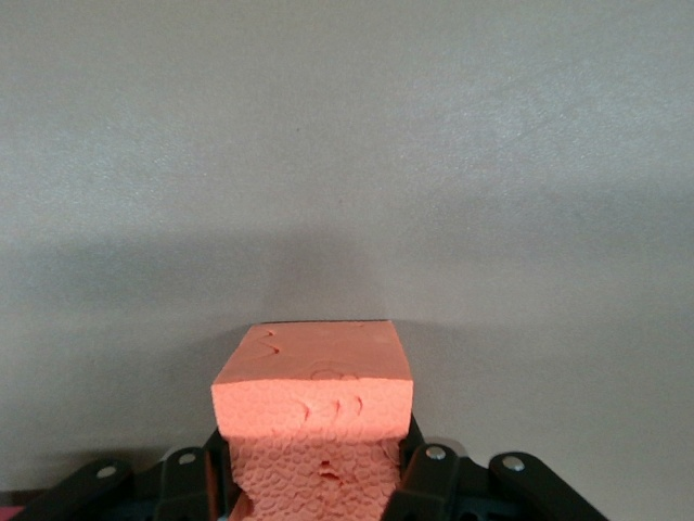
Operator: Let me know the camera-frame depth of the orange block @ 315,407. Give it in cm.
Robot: It's roughly 11.7 centimeters from the lens.
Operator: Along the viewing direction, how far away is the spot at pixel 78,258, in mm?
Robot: Around 179 millimeters.
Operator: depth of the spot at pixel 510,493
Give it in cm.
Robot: 10.0 centimeters or so.
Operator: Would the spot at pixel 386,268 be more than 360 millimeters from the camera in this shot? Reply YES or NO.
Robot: NO
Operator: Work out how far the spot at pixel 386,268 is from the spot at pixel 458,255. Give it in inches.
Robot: Looks like 1.2 inches.
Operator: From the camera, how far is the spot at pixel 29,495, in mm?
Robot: Its depth is about 196 millimeters.
